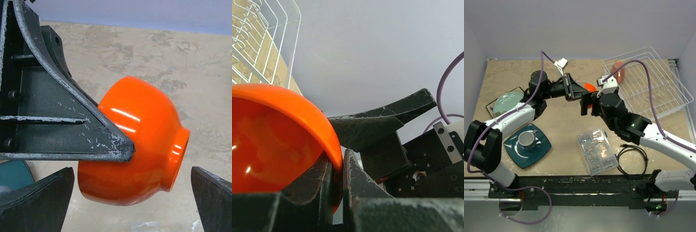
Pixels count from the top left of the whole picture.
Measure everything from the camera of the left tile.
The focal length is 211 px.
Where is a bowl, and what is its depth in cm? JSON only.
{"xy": [143, 140], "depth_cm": 13.2}
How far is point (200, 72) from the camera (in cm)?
50.0
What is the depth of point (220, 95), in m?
0.461
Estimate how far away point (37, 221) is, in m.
0.090
